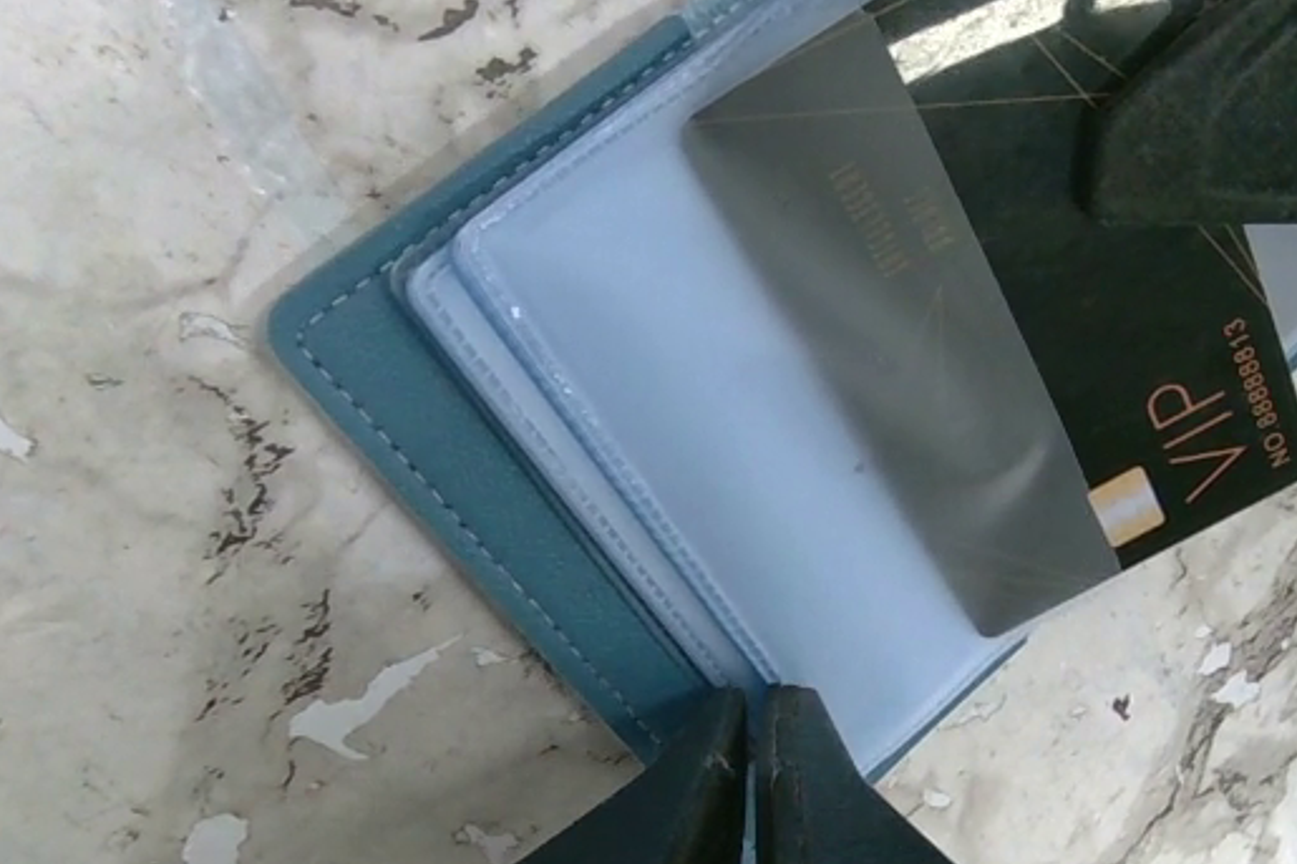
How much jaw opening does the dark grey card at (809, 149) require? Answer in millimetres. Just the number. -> 24
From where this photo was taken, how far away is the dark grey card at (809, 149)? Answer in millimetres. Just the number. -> 127
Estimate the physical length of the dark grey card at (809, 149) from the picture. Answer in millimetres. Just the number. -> 81
